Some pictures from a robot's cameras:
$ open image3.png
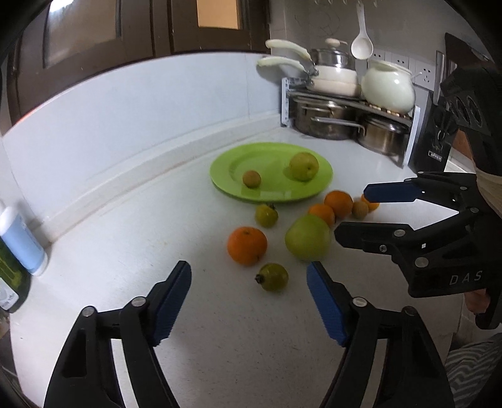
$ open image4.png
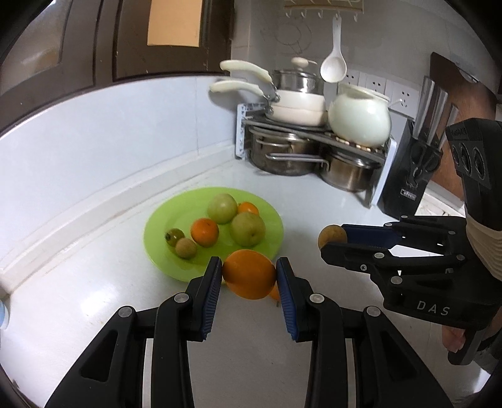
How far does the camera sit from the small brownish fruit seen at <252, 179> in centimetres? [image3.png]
I'd estimate 29.3 centimetres.
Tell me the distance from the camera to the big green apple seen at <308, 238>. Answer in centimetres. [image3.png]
That's 17.8 centimetres.
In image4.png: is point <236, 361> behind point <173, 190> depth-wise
No
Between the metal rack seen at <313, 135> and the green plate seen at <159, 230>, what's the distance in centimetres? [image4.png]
approx 36.5 centimetres
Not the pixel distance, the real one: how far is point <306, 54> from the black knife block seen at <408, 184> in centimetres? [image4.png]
Approximately 44.0 centimetres.
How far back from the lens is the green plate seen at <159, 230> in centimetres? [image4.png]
Somewhere near 27.9 centimetres.
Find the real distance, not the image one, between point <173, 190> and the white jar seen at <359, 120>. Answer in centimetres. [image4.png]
Around 42.6 centimetres.
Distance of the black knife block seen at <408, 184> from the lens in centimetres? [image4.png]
31.7 centimetres, roughly.
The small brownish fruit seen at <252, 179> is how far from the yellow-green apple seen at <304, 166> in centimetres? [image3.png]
Roughly 8.5 centimetres.
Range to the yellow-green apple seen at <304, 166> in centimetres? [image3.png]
Close to 29.0 centimetres.
